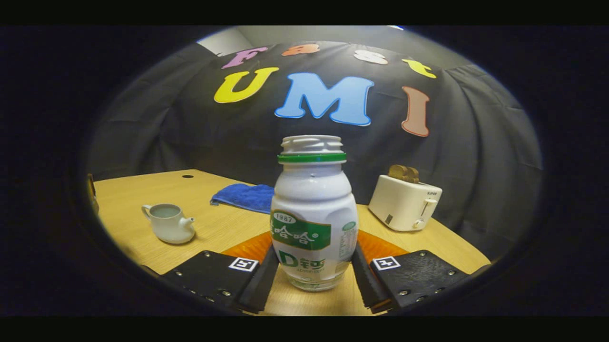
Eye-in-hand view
What distance is there between the surface at (414,186) and the surface at (318,112) in inches? Number only.
16.4
What distance is there between the surface at (215,137) and the surface at (294,160) in inches? Number only.
25.8
What distance is there between the surface at (300,94) and the surface at (362,191) in inches? Number only.
19.3
For this image, is the camera closer to the surface at (206,198) or not, when compared with the surface at (318,112)? Write 1 for yes and 0 for no.
1
Depth reading at the surface at (215,137) in inches? Number only.
21.1
